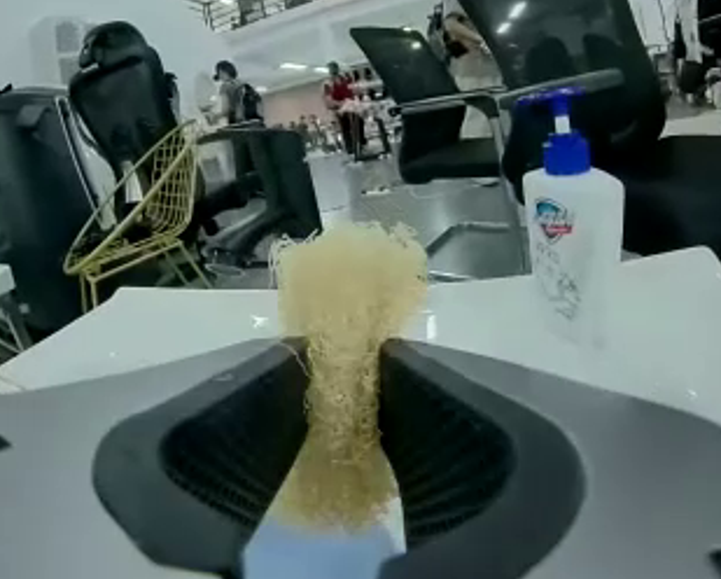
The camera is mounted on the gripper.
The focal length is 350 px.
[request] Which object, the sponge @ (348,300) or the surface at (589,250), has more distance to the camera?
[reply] surface at (589,250)
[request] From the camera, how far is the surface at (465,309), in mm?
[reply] 294
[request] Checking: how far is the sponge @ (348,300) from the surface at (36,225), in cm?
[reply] 145.8
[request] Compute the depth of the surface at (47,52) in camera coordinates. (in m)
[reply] 1.590
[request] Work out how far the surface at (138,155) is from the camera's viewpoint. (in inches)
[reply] 41.6
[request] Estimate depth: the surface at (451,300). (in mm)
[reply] 307
